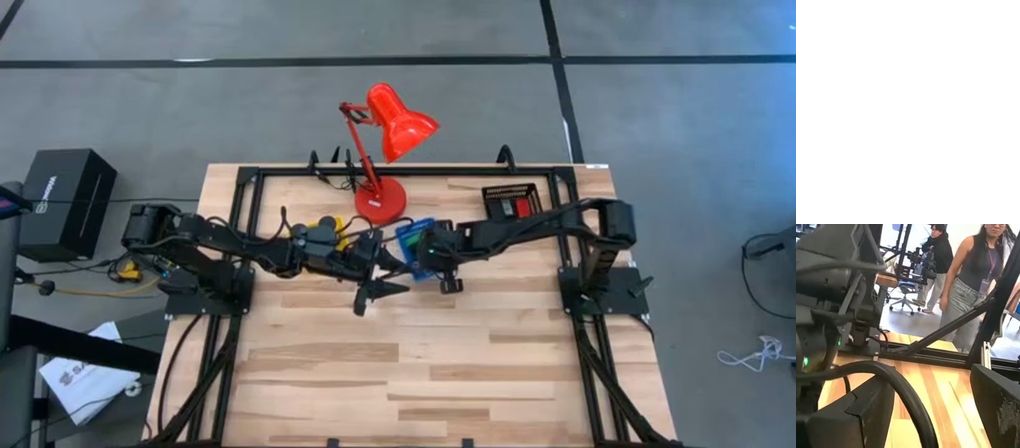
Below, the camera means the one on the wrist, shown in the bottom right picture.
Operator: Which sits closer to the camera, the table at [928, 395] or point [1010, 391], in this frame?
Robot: point [1010, 391]
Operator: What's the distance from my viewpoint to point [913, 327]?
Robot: 298.4cm.
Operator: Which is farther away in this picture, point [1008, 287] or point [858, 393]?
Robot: Point [1008, 287] is further.
